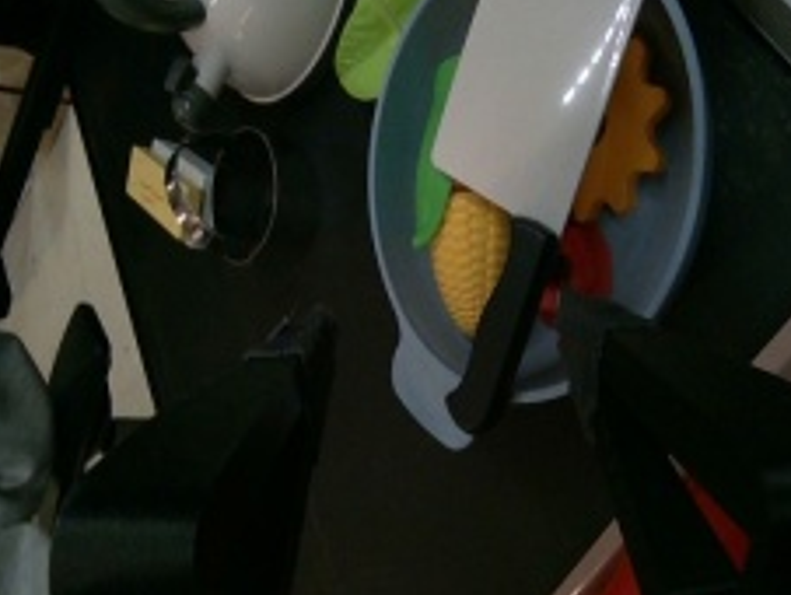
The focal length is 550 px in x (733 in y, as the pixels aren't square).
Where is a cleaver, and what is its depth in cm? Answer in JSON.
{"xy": [572, 5], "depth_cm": 16.5}
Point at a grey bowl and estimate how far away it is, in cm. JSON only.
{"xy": [418, 337], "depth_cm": 19.5}
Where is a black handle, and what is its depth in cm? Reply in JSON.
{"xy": [509, 344], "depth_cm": 16.7}
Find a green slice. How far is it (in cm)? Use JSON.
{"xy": [397, 5], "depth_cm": 22.5}
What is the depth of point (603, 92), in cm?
15.9
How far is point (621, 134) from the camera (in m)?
0.186
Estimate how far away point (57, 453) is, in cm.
67.6
